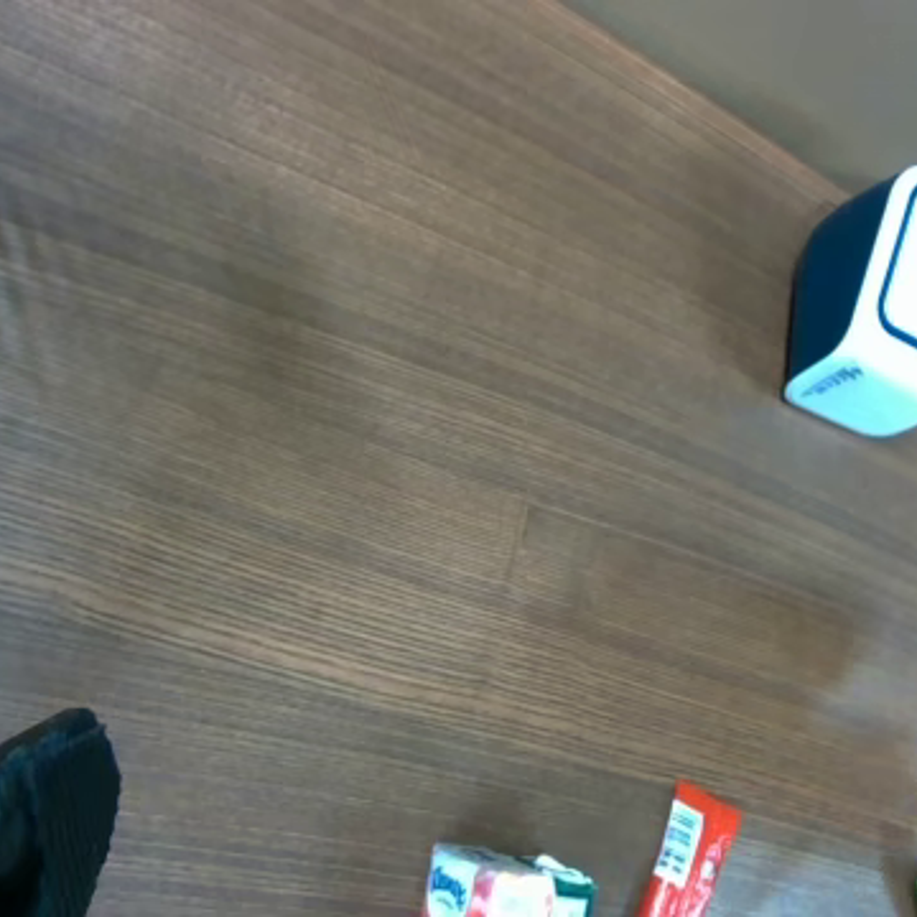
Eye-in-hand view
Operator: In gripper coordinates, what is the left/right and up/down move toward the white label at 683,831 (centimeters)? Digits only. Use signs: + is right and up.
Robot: (7.0, -23.9)
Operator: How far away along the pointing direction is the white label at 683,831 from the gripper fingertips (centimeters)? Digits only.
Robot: 18.8
